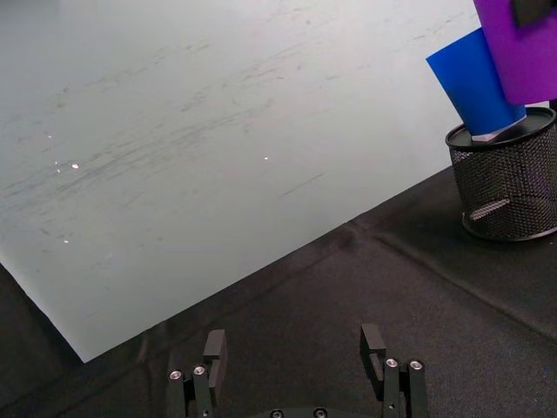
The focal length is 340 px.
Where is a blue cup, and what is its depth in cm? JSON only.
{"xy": [474, 84], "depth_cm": 27.1}
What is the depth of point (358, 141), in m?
0.765
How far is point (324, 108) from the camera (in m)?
0.715
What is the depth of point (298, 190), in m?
0.750
